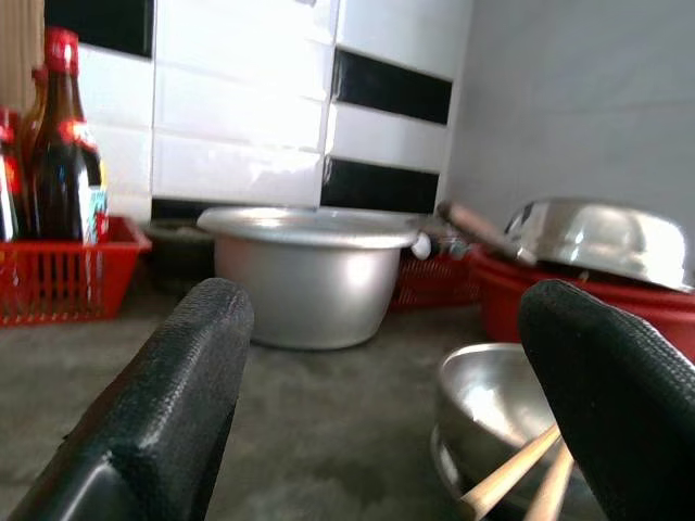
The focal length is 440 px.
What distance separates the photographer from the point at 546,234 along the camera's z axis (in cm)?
47.1

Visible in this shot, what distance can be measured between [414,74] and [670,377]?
88.4 cm

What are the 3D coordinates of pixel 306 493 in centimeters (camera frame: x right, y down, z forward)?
(-2.5, 13.3, 24.7)

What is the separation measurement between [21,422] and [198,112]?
0.518 meters

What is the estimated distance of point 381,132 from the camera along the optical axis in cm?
85.0

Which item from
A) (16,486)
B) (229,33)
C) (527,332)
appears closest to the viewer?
(527,332)

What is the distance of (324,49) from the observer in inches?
30.07

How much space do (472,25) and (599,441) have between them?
0.990 meters

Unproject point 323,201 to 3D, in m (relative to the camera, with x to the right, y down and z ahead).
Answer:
(-0.052, -0.100, 0.816)

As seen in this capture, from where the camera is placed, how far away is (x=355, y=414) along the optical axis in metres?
0.337

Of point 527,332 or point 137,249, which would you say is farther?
point 137,249

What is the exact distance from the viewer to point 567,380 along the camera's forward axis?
81 mm

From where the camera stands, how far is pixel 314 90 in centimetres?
76.8

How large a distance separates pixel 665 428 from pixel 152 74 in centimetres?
72.2

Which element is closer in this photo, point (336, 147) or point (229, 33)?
point (229, 33)

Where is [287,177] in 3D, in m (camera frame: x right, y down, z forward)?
(-0.112, -0.137, 0.774)

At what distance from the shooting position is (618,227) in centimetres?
44.9

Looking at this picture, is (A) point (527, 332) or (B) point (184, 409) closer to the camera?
(B) point (184, 409)

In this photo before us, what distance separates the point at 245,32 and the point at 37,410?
0.607m

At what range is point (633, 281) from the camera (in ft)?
1.365

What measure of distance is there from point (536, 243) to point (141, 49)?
58.8cm

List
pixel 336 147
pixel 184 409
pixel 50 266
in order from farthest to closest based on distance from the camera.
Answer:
pixel 336 147 > pixel 50 266 > pixel 184 409

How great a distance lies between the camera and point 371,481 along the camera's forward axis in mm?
263
